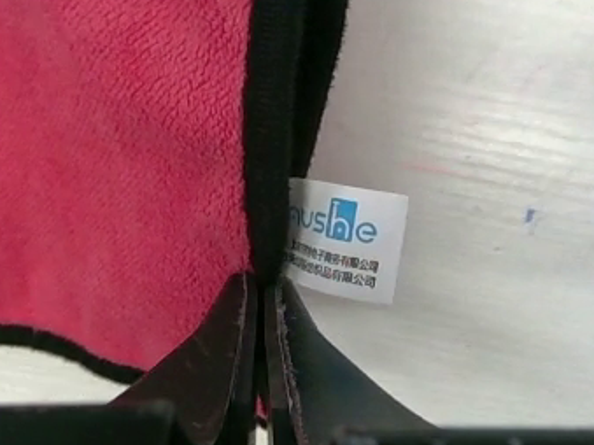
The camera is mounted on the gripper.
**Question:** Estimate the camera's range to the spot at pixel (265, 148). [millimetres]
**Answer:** 138 millimetres

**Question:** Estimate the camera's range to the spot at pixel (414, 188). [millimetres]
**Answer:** 198 millimetres

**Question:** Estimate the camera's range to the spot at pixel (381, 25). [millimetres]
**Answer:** 181 millimetres

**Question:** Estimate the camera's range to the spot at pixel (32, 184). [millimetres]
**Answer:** 188 millimetres

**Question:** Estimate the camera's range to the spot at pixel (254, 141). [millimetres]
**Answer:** 139 millimetres

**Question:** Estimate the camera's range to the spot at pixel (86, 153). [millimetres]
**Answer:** 174 millimetres

